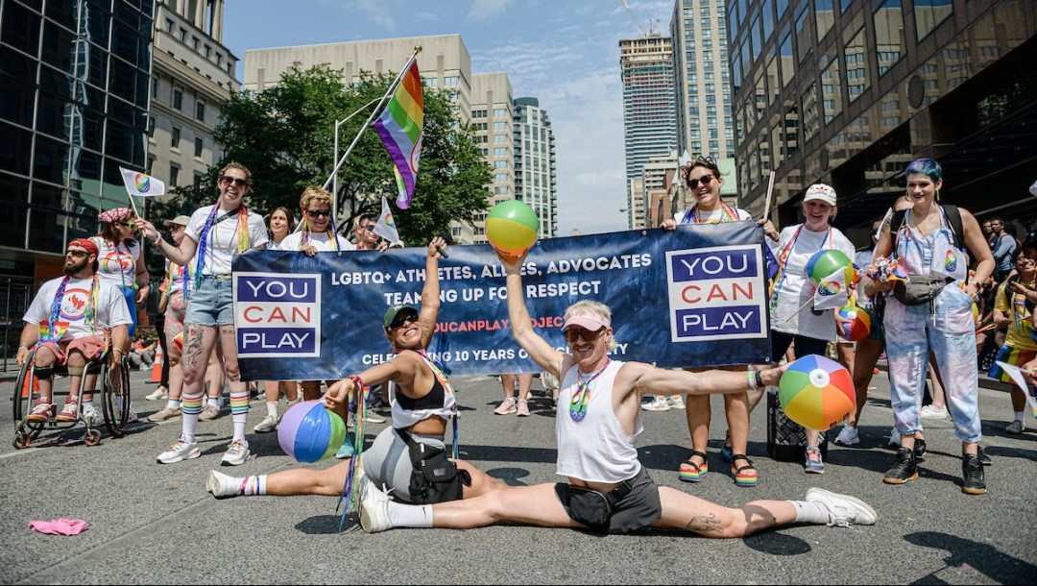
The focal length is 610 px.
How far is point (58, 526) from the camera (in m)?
3.09
